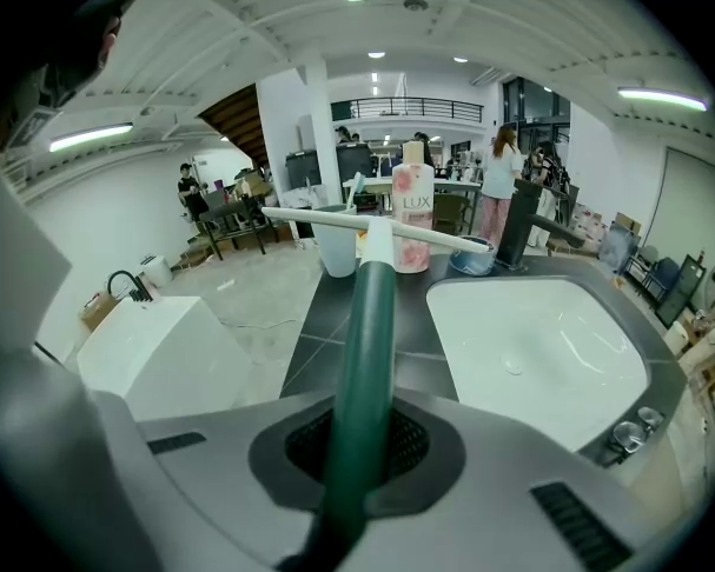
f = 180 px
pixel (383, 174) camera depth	238.2 cm
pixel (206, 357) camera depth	74.6 cm
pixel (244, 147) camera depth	309.7 cm
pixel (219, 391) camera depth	77.5 cm
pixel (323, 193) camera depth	228.6 cm
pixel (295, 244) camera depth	267.9 cm
